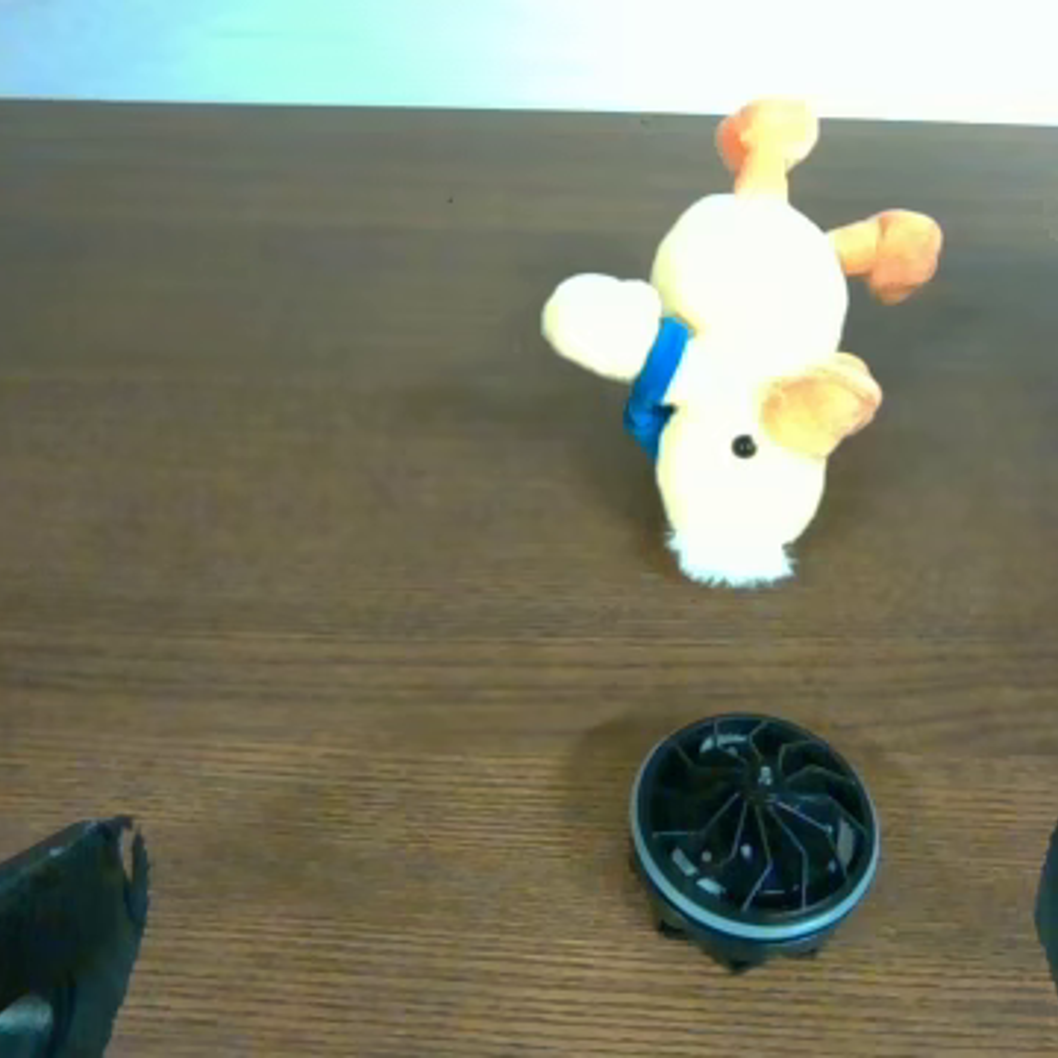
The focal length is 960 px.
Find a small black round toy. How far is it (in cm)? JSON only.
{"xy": [753, 809], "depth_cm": 19.7}
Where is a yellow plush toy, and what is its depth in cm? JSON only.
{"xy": [721, 336], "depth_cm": 27.6}
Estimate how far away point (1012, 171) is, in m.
0.49
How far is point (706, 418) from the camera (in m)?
0.27
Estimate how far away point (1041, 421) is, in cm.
33.8
